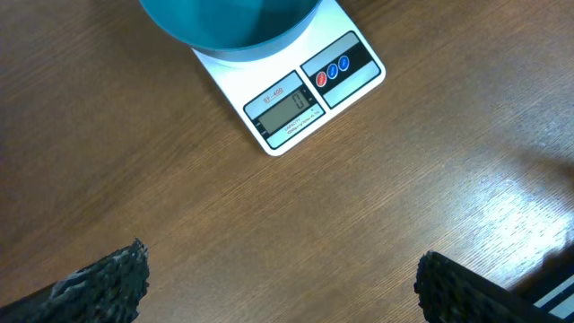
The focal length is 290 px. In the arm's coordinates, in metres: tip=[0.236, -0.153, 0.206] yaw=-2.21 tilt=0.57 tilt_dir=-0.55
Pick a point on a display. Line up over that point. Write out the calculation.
Display: at (293, 103)
Where the gripper would land: (297, 217)
Error right in the image ≈ -0.004 m
Error up in the image ≈ 0.118 m
Image right, in the arm's axes = (cos(yaw), sin(yaw)) = (cos(-2.21), sin(-2.21)) = (-0.597, -0.803)
Image up, in the arm's axes = (-sin(yaw), cos(yaw)) = (0.803, -0.597)
Move = error right · image right + error up · image up = -0.004 · (-0.597, -0.803) + 0.118 · (0.803, -0.597) = (0.097, -0.067) m
Goal = tip + move = (0.236, -0.153) + (0.097, -0.067) = (0.333, -0.220) m
Length of the move = √(0.097² + (-0.067)²) = 0.118 m
Lined up before the move (within 0.02 m)? 0.118 ≥ 0.02, so no
